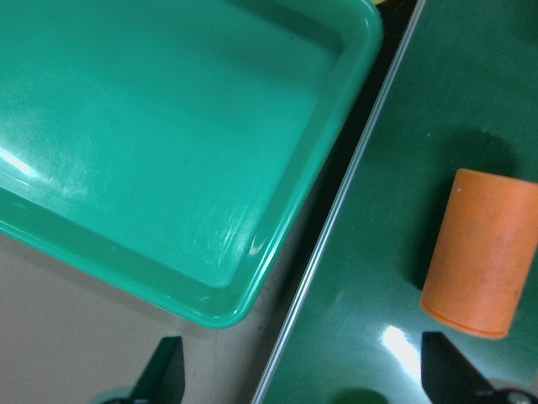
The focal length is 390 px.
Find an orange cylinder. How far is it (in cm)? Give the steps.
Pixel: (486, 244)
Edges: (461, 331), (505, 177)
Apparent span = √((505 - 461)² + (331 - 177)²) = 160 px
Actual span ≈ 8.0 cm
Distance = focal length · actual span / apparent span = 390 · 8.0 / 160 = 19.5 cm
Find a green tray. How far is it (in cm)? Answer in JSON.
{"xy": [171, 126], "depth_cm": 28.6}
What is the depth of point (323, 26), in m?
0.26
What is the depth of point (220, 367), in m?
0.32
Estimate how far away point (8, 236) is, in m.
0.31
